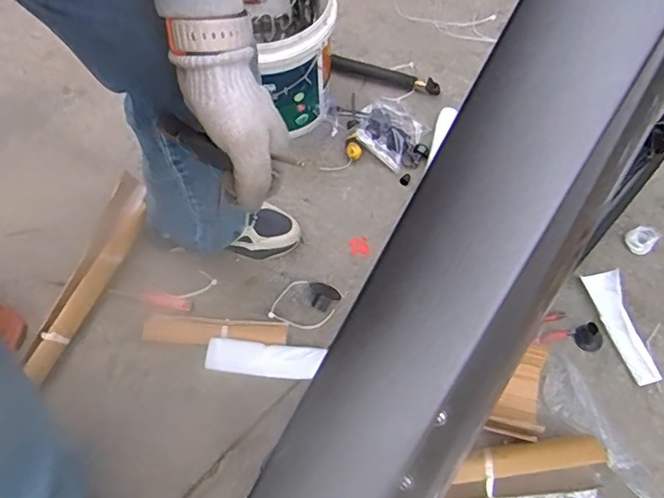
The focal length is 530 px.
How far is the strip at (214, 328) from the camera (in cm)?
92.0
